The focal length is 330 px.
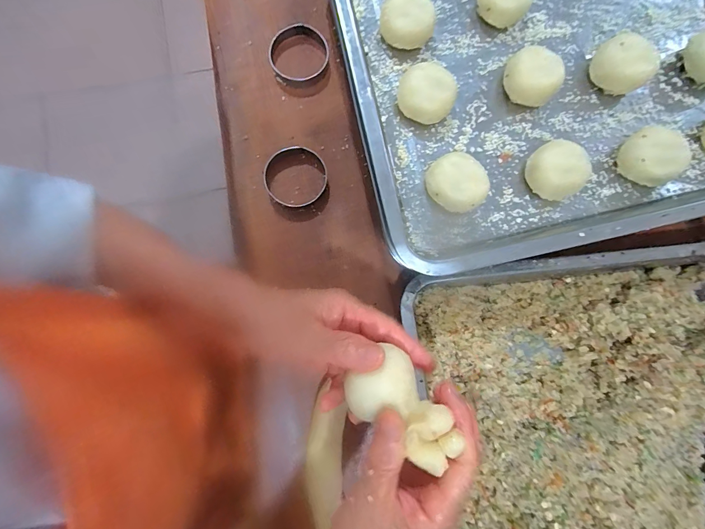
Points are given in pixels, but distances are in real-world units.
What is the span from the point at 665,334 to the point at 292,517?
0.38 m

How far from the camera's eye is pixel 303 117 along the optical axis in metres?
0.38

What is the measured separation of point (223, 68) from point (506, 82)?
0.31 metres

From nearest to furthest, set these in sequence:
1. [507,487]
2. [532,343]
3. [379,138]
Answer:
[379,138] → [507,487] → [532,343]

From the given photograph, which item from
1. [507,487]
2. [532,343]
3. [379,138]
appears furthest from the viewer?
[532,343]

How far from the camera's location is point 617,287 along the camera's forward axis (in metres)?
0.35

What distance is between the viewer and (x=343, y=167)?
376 mm

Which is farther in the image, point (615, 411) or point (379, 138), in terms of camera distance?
point (615, 411)

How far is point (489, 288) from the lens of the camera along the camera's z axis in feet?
1.11

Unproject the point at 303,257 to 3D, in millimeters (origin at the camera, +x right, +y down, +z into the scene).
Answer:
(-53, -8, 356)

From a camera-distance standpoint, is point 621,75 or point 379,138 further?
point 621,75

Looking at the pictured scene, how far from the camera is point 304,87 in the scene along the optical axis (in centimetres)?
38.4

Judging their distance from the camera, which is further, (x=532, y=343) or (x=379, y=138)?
(x=532, y=343)

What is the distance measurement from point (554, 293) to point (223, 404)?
1.252 feet

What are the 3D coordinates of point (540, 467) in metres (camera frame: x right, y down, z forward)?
(0.170, 0.184, 0.302)

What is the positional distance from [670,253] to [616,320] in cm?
8.1

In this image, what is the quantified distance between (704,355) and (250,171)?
47.3 cm

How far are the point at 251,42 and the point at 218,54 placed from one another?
41 millimetres

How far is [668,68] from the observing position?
1.117ft

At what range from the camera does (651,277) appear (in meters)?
0.34

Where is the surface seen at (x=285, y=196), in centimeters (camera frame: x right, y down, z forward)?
(-7.4, -7.5, 36.8)

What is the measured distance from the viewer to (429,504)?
181 mm

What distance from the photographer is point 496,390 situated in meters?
0.30
